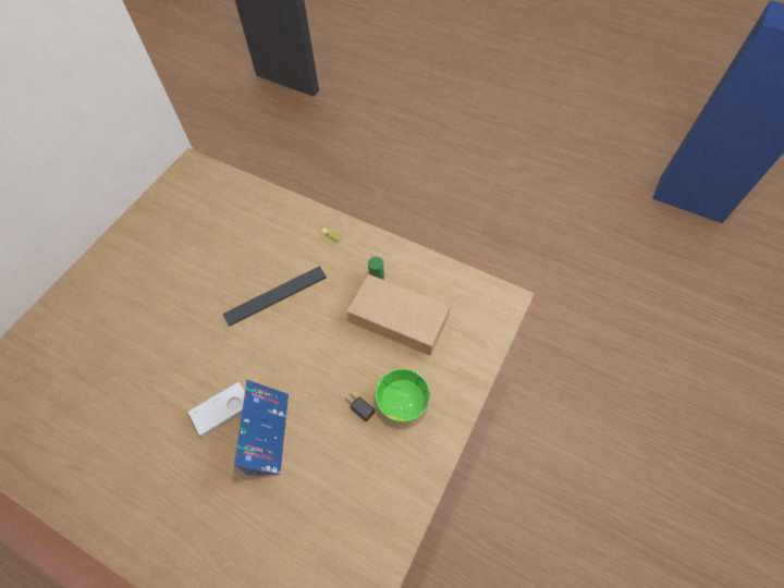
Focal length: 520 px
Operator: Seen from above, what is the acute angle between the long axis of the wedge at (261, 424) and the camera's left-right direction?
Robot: 90 degrees.
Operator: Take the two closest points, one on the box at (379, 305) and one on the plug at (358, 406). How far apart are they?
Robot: 14.2 cm.
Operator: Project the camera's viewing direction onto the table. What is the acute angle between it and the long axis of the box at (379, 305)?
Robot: 63 degrees.
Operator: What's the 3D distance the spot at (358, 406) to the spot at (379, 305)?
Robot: 21.1 cm.
